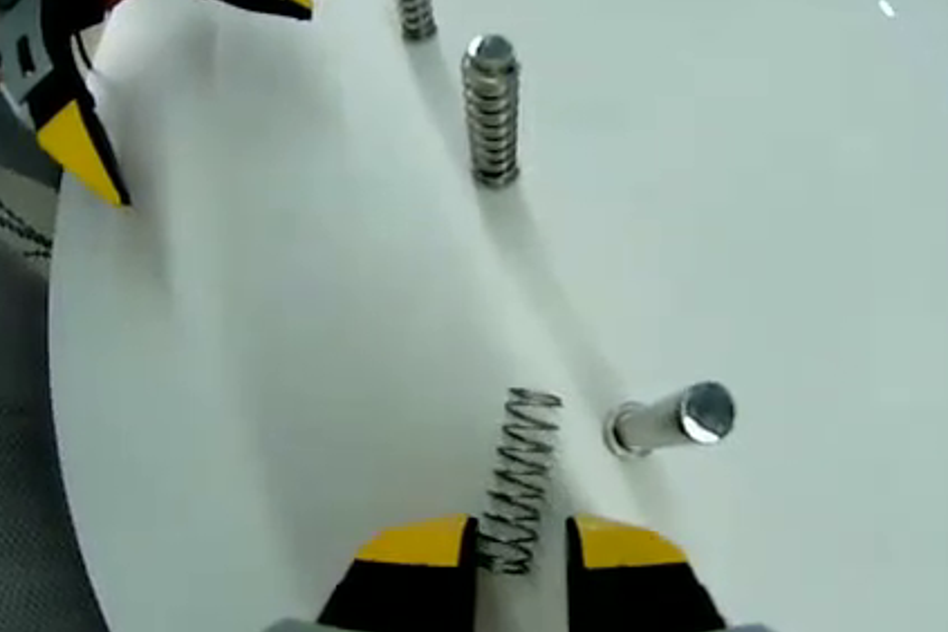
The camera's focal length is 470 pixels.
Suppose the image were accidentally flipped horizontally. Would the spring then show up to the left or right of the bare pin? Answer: Right.
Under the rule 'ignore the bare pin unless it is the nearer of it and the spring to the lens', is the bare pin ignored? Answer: No.
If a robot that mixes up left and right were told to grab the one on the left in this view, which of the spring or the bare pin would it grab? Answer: The bare pin.
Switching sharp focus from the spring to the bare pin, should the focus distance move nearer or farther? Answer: Nearer.
